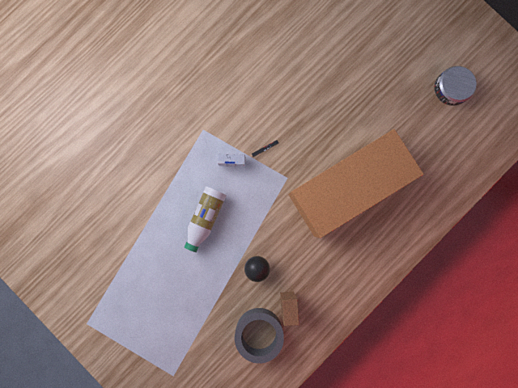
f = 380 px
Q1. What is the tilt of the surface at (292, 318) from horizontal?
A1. about 0 deg

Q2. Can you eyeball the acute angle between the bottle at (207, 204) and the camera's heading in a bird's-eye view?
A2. about 23 deg

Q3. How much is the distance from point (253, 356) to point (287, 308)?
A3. about 134 mm

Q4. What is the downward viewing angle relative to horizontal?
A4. about 86 deg

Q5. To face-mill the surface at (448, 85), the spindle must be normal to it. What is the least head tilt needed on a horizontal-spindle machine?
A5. about 90 deg

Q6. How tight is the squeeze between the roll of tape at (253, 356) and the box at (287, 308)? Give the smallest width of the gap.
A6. about 9 mm

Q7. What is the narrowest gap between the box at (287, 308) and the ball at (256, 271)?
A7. about 47 mm

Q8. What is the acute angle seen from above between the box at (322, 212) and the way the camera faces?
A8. about 58 deg

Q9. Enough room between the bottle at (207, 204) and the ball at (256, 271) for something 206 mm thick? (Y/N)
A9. N

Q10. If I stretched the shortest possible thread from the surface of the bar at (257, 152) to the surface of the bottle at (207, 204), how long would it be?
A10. about 109 mm

